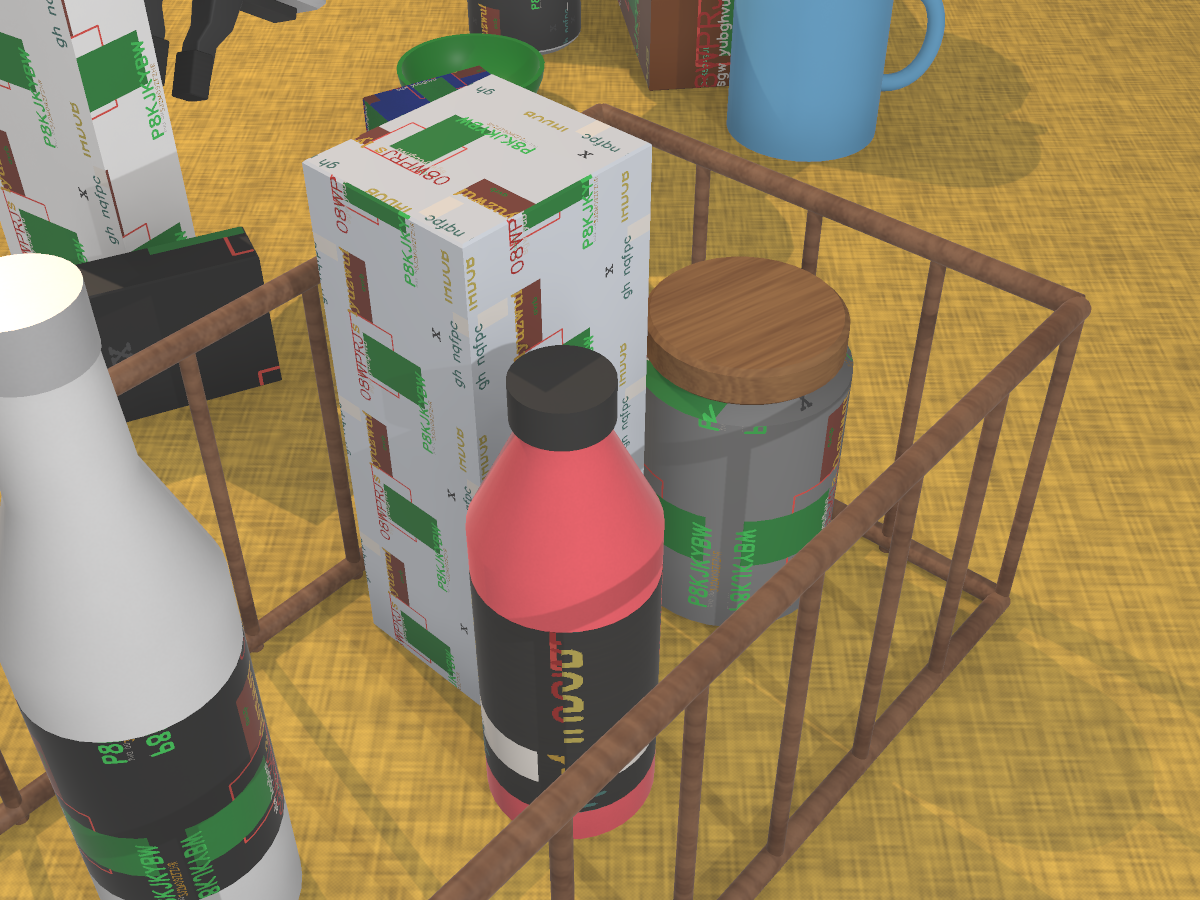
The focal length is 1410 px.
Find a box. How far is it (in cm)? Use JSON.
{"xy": [173, 300], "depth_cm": 60.3}
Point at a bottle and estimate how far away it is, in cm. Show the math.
Position in the image: (564, 586)
Edges: (470, 587), (662, 572)
Size in pixels = √((662 - 470)² + (587 - 572)²) = 193 px
Physical size ≈ 5.6 cm
Depth = focal length · physical size / size in pixels = 1410 · 5.6 / 193 = 40.9 cm
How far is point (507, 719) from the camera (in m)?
0.436
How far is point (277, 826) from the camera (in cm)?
42.1
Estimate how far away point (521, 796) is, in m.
0.458
